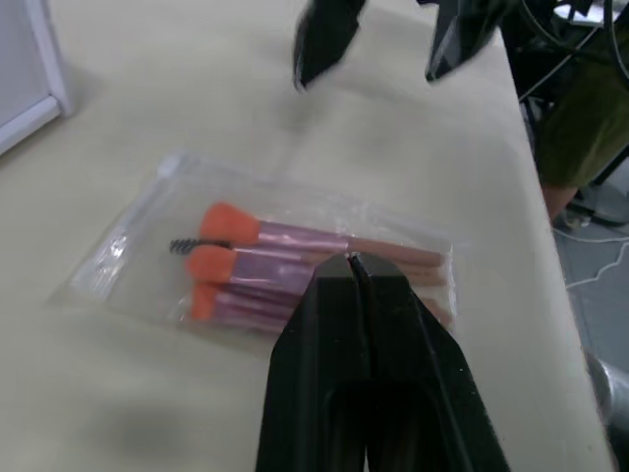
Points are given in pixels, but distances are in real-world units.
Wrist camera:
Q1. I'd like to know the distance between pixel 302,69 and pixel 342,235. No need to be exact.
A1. 8 cm

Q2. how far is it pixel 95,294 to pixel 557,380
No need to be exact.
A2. 18 cm

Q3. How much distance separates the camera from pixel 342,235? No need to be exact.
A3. 18 cm

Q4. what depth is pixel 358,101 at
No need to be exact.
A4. 28 cm

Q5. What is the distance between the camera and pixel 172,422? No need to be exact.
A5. 11 cm

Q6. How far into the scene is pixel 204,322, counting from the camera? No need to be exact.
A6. 14 cm

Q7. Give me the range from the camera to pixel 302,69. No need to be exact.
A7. 19 cm

